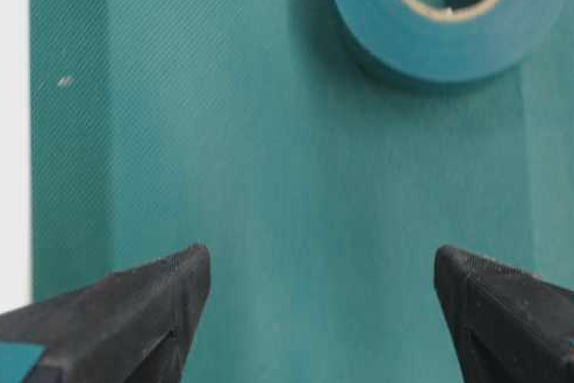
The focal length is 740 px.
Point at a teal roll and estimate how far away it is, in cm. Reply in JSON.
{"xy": [449, 29], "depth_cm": 22.0}
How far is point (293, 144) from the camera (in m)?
0.232
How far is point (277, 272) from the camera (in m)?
0.228
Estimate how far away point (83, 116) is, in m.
0.232
